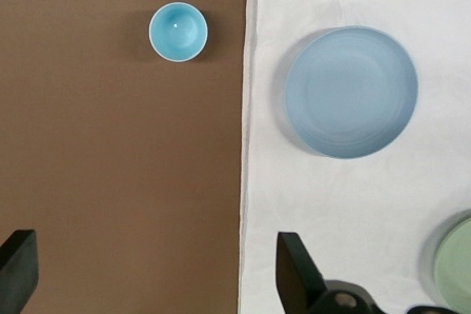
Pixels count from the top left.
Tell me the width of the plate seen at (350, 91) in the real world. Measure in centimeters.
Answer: Just about 19.3 centimeters.
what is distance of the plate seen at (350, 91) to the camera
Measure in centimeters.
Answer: I'd estimate 61.4 centimeters.
